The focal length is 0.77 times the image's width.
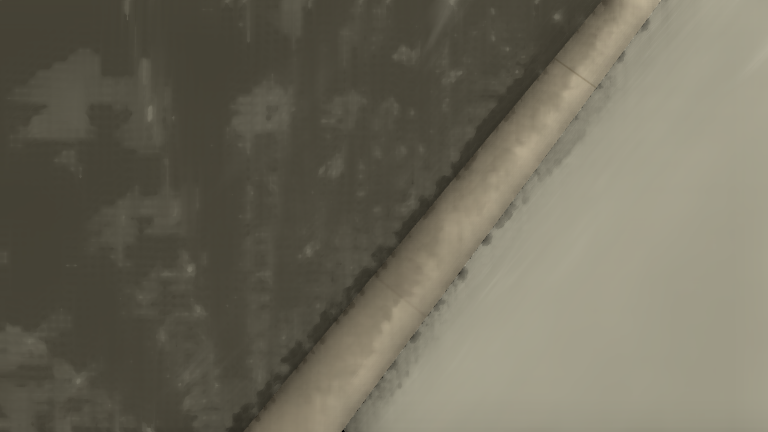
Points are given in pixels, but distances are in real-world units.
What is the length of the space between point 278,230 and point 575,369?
0.507 feet

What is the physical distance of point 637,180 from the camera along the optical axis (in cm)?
21.2

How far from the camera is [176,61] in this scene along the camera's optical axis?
112 mm

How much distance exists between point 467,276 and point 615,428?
59.2 centimetres

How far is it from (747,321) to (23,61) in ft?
0.347

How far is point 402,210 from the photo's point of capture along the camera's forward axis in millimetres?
634

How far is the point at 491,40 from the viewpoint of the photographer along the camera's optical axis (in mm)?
400

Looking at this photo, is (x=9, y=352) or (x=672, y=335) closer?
(x=672, y=335)

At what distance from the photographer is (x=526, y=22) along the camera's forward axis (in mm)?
489

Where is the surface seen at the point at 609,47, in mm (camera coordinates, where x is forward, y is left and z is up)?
(1214, -460, 344)

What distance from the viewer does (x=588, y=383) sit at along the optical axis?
0.390ft

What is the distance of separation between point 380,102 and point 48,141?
0.175 metres

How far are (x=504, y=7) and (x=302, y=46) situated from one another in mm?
242

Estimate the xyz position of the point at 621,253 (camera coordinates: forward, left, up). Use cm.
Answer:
(16.4, -6.5, -1.0)

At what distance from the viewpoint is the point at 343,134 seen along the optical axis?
24.3 cm

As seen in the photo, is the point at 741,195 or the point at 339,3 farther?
the point at 339,3

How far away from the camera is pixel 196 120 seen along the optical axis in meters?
0.133

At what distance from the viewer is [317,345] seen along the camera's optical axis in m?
0.831

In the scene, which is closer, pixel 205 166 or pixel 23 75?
pixel 23 75

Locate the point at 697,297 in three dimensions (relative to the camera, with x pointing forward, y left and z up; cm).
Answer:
(10.1, -5.3, -1.4)

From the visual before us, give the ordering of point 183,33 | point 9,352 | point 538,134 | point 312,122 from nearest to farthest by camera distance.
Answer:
point 183,33 < point 9,352 < point 312,122 < point 538,134

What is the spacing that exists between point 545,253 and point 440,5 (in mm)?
125

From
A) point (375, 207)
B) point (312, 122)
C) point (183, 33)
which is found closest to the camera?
point (183, 33)
